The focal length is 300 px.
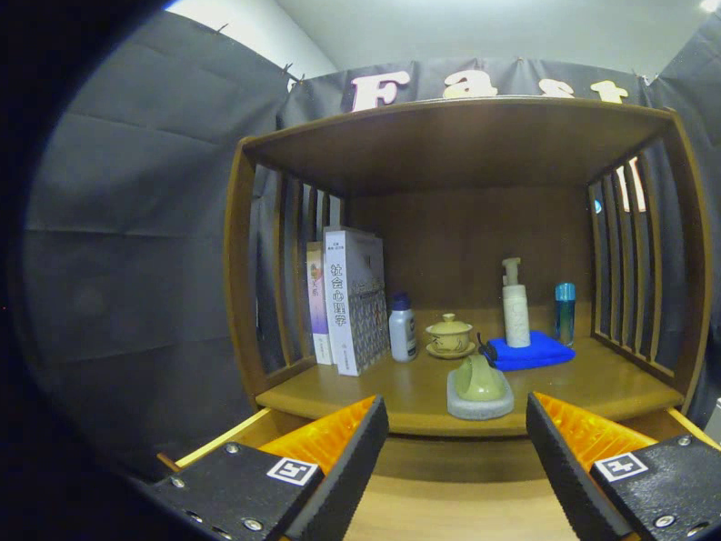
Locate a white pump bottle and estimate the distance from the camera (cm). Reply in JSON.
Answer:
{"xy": [515, 305], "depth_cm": 45.2}

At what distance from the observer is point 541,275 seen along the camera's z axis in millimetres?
508

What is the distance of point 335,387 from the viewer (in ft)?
1.28

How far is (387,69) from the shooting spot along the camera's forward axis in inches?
45.69

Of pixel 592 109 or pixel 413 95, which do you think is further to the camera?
pixel 413 95

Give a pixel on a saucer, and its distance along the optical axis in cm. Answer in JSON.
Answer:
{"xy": [451, 355], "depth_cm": 45.9}

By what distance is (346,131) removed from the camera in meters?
0.33

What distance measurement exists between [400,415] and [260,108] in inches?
54.35

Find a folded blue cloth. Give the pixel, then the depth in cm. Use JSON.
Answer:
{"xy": [534, 353], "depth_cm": 37.9}

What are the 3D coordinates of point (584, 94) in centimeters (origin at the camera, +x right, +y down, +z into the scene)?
(90.6, -95.1, 82.0)

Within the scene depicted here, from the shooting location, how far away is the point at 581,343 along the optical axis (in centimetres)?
42.5

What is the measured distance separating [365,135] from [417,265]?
34.1 centimetres

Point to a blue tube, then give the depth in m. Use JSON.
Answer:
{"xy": [565, 313], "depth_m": 0.409}

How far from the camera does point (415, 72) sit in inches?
44.21

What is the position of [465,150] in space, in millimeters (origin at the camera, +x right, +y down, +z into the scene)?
(138, -198, 372)

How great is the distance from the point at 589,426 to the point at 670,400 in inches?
10.07

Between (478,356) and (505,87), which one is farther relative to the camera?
(505,87)

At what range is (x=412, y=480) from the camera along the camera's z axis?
0.854ft

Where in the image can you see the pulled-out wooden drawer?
(445, 515)

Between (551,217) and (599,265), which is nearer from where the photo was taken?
(599,265)

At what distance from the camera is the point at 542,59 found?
0.91 metres

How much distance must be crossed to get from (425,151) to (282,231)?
247 mm

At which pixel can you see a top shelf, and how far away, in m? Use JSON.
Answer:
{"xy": [455, 138], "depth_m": 0.337}
